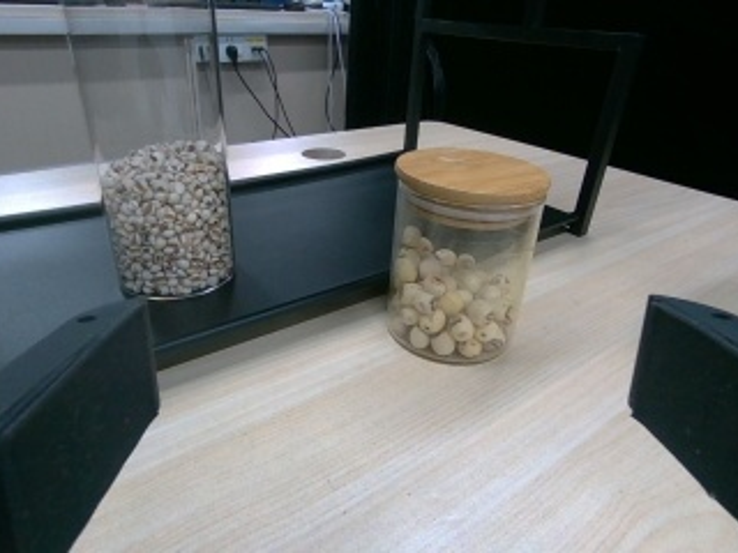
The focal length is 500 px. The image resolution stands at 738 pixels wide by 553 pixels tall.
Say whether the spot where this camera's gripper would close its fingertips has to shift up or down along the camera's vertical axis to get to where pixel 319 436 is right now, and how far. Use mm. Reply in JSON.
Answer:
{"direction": "down", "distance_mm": 53}

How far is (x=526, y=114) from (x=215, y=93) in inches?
31.10

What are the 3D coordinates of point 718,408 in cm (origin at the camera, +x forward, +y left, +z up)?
(8.5, -5.9, -2.2)

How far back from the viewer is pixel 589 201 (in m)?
0.362

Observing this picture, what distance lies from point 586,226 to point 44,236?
0.380 meters

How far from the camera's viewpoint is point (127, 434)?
0.078 m

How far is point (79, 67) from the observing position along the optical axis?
0.686 ft

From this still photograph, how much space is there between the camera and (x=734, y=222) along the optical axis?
425mm

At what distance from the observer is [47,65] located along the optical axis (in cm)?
163.3

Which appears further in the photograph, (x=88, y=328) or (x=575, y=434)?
(x=575, y=434)

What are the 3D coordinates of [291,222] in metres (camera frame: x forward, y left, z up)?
(0.366, 0.057, 0.040)

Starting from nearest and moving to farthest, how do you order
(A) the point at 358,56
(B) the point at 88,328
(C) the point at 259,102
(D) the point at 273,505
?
1. (B) the point at 88,328
2. (D) the point at 273,505
3. (A) the point at 358,56
4. (C) the point at 259,102

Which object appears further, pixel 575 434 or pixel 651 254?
pixel 651 254

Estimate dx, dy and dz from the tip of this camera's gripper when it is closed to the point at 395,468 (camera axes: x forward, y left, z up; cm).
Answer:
(6.2, -0.3, -6.0)

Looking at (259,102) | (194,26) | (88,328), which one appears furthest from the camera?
(259,102)

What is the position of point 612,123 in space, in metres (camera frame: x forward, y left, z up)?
(0.332, -0.159, 0.101)

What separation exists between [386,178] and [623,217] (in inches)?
8.18

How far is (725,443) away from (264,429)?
14.7 centimetres

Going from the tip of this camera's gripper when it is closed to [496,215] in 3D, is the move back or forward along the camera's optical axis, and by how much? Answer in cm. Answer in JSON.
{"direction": "forward", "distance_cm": 8.4}

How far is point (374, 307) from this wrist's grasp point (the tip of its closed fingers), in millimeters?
162

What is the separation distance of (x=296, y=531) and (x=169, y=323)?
4.98 inches

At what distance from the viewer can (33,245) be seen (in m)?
0.307

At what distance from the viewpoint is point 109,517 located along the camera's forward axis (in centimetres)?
15.2

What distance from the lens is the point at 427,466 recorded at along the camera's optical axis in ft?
0.582

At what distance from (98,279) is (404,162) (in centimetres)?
18.1

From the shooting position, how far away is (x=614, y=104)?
0.328 metres

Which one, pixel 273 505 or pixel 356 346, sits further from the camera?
pixel 356 346
